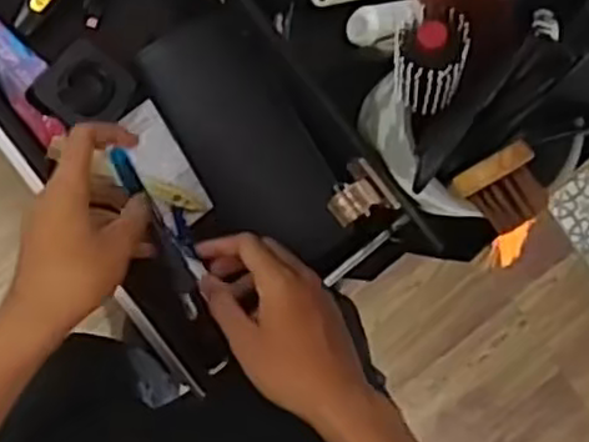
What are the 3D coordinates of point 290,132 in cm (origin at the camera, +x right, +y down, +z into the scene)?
(-0.4, -7.4, 67.8)

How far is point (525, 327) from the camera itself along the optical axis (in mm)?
1610

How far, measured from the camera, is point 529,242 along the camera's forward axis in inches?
63.46

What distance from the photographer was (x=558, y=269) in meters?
1.61

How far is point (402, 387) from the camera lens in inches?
60.83

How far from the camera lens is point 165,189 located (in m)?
0.69

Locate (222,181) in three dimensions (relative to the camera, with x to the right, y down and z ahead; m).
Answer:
(-0.062, -0.034, 0.698)

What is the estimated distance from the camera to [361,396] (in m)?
0.53

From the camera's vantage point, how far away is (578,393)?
1.64 m

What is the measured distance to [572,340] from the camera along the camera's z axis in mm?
1634

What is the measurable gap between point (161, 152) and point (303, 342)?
0.747 ft

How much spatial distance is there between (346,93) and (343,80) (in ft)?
0.03

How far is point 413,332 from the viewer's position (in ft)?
5.07

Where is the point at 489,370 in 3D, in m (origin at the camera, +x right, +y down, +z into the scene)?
(0.357, 0.270, 1.608)

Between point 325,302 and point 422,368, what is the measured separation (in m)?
1.01
